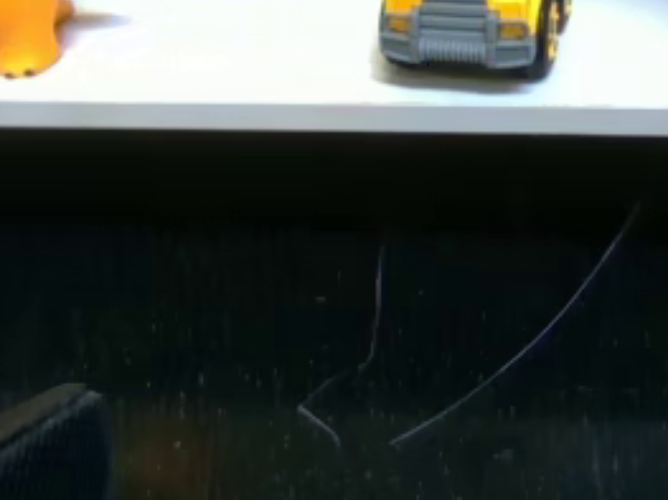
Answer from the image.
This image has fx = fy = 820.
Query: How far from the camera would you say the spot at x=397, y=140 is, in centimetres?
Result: About 45.3 cm
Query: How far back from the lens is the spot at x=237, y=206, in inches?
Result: About 16.6 in
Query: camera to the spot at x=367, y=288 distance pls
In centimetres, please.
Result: About 36.0 cm
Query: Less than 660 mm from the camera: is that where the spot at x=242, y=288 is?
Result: Yes
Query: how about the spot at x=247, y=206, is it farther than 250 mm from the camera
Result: Yes
